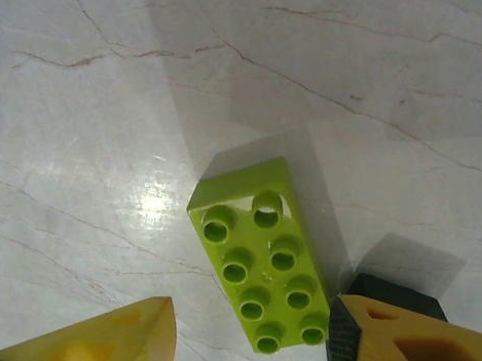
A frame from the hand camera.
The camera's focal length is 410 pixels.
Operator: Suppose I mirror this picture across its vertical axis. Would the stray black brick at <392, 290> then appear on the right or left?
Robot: Left.
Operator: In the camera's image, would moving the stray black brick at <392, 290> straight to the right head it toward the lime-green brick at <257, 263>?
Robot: No.
